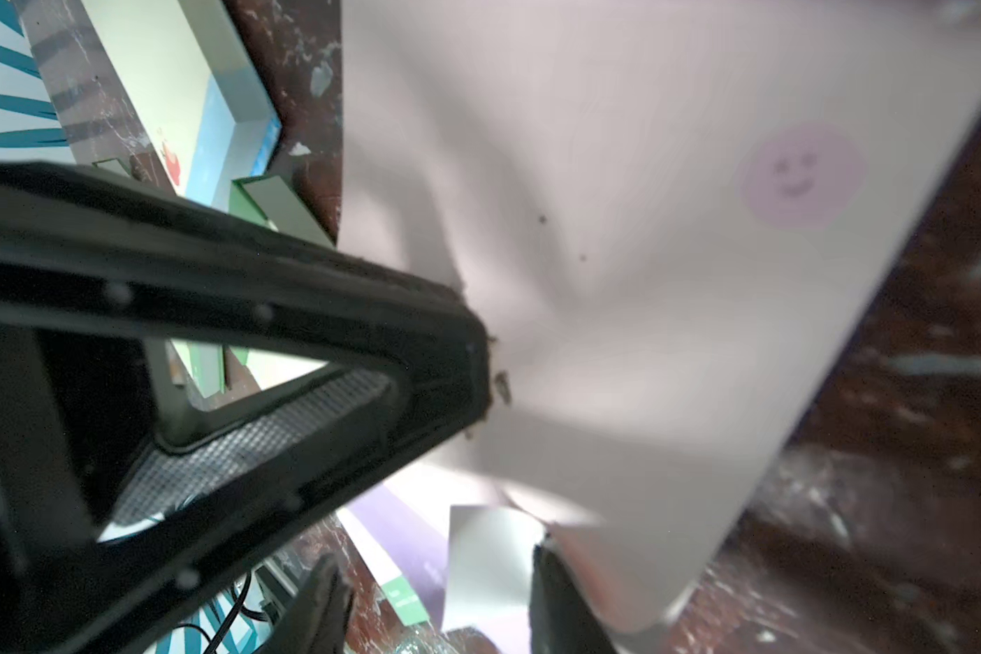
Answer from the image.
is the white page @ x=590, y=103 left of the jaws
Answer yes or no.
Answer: No
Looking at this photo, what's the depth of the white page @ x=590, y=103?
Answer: ~63 mm
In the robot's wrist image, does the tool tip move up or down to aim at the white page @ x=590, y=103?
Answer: Up
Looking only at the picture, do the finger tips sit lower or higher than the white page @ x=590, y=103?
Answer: Lower
